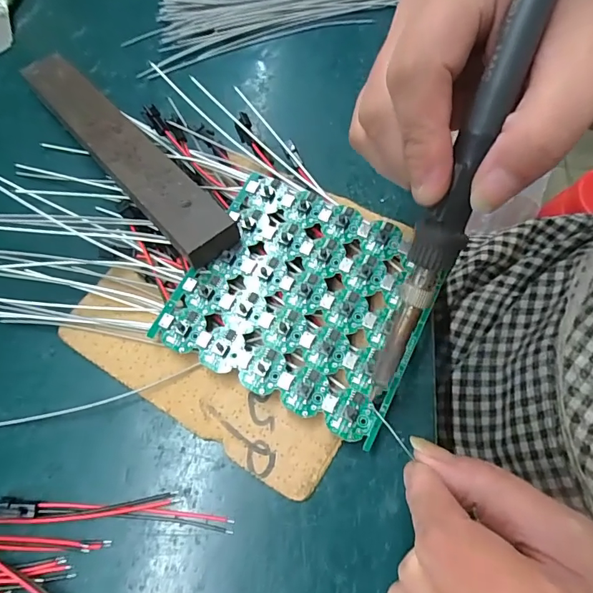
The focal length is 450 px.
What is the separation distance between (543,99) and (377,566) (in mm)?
186

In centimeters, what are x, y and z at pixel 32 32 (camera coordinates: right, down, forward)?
(-20.6, -20.6, 35.4)

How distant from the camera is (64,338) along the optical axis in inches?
9.20

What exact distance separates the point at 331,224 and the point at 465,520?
150 millimetres

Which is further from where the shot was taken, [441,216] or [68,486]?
[68,486]

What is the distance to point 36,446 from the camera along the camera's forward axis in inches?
8.40

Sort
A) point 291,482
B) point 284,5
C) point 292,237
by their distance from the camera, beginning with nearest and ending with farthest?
point 291,482, point 292,237, point 284,5

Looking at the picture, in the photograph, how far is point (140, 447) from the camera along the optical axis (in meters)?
0.212

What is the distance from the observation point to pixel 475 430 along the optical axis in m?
0.303

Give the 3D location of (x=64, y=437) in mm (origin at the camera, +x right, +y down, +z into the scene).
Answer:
(-110, 67, 215)

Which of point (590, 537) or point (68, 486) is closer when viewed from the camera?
point (590, 537)

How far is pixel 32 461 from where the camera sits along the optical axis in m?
0.211

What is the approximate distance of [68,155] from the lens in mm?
292

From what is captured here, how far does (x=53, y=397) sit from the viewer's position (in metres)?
0.223

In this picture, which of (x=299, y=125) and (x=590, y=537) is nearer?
(x=590, y=537)

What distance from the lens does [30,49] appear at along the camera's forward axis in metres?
0.344

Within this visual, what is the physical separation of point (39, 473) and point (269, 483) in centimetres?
10.6

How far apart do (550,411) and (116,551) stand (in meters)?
0.236

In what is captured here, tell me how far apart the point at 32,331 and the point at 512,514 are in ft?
0.770

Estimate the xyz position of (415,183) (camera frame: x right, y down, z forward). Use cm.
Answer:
(4.1, -3.9, 15.7)

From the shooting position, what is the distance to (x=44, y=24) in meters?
0.353

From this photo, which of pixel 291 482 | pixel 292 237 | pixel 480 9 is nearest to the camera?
pixel 480 9

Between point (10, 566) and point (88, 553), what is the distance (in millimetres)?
31
